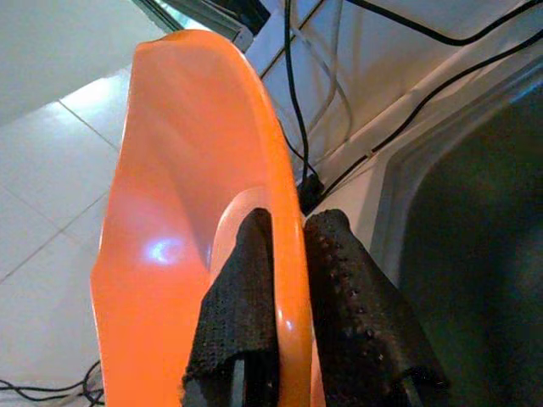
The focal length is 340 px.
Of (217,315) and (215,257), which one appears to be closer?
(217,315)

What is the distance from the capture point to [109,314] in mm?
207

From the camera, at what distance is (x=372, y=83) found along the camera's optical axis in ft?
1.479

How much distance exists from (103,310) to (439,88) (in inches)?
16.87

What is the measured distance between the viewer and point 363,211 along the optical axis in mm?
404

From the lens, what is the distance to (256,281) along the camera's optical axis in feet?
0.214

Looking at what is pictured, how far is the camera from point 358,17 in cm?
40.2

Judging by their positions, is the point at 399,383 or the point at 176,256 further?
the point at 176,256

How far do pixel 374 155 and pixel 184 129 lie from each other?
0.377 m

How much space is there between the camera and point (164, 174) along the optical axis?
0.641 feet

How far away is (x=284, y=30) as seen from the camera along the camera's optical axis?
1.280 ft

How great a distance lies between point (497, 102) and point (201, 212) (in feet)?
1.036

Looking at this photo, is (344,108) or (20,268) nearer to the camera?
(344,108)

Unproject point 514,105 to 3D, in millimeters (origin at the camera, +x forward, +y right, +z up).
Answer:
(319, 233, 91)

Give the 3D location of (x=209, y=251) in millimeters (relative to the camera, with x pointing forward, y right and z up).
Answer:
(199, -37, -30)

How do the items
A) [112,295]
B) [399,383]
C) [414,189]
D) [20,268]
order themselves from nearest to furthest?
[399,383] → [112,295] → [414,189] → [20,268]

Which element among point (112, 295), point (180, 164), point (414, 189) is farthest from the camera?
point (414, 189)

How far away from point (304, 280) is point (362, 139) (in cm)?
46.7

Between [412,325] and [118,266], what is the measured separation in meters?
0.202

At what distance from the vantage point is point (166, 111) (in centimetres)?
16.3

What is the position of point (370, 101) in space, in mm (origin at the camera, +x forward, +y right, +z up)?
(468, 138, 138)

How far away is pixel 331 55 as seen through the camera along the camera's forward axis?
0.441 meters

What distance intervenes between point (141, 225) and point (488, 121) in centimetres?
33.7
